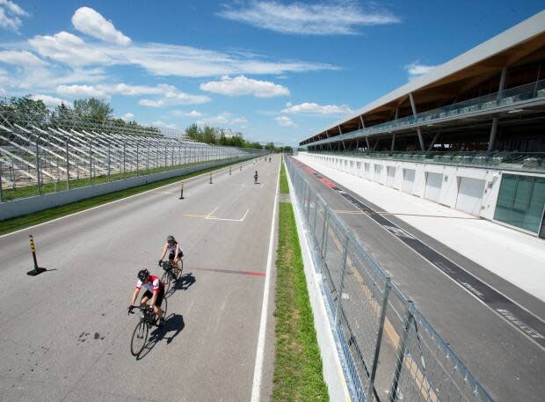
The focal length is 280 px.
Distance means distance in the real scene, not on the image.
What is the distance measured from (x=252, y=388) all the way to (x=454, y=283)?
25.2ft

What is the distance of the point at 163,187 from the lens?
81.7ft

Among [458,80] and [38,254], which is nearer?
[38,254]

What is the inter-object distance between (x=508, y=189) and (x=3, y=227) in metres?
25.9

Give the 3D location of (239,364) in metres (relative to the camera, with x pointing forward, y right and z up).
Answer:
(5.04, -0.59, -2.91)

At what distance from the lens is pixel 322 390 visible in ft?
14.9

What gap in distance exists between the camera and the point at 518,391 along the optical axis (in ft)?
16.3

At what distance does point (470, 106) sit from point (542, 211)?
10747 millimetres

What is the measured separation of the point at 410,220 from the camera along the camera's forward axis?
17.6 m

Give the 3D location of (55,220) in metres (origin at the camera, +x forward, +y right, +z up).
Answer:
(12.98, -9.93, -0.89)

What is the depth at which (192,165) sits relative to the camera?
42.6 meters

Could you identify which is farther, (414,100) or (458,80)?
(414,100)

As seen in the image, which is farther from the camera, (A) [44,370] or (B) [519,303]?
(B) [519,303]

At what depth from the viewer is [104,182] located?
20.5 meters

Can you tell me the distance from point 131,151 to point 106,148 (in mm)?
4655

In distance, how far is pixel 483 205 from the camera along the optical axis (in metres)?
18.8

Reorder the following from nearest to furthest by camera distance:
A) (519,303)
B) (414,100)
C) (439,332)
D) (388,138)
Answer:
1. (439,332)
2. (519,303)
3. (414,100)
4. (388,138)

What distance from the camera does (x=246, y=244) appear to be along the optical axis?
36.6 feet

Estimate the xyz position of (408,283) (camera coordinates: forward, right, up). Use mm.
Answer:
(8797, 4221, -2568)

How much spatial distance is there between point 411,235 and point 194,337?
1215cm

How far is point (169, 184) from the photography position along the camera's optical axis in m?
27.4

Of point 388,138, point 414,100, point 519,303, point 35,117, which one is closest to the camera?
point 519,303

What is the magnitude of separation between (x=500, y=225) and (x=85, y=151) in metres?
36.2
